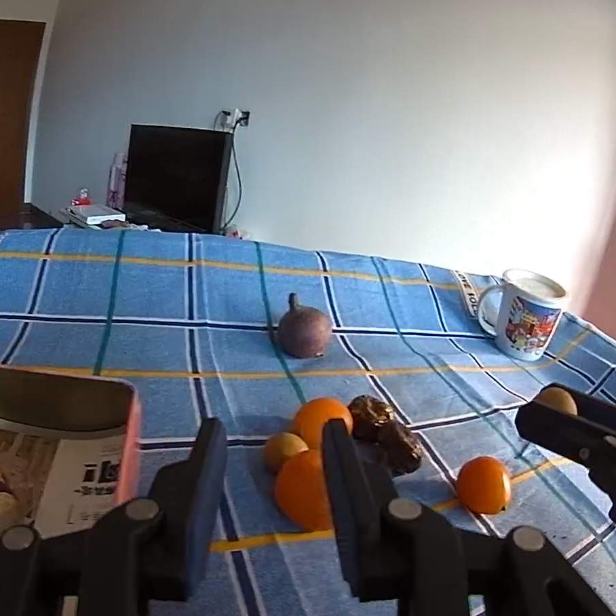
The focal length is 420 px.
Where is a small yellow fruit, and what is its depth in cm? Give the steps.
Location: (285, 444)
Edge pixels: (264, 461), (299, 437)
Size in pixels = sqrt((299 - 264)^2 + (461 - 437)^2) = 42 px
True size: about 2.5 cm
Distance = focal length * true size / size in pixels = 420 * 2.5 / 42 = 25.0 cm
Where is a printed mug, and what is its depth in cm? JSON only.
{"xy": [534, 300], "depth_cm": 42.7}
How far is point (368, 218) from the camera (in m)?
1.392
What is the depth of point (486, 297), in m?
0.525
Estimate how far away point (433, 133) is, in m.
1.158
